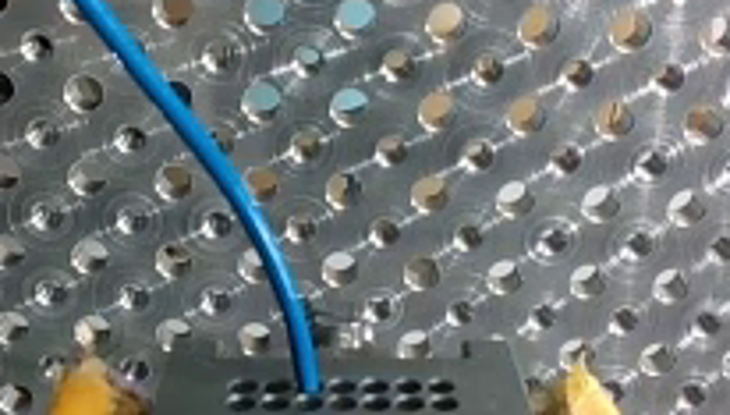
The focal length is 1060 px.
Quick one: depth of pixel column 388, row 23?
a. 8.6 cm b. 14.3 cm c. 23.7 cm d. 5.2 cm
c.
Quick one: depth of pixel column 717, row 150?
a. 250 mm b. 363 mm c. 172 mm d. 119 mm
a.
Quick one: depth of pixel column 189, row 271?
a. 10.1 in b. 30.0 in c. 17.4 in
a.
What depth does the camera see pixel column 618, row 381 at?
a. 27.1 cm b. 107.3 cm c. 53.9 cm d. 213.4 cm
a.
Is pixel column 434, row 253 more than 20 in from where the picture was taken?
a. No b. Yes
a.
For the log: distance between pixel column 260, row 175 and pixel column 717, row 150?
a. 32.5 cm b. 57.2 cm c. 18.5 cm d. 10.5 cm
d.
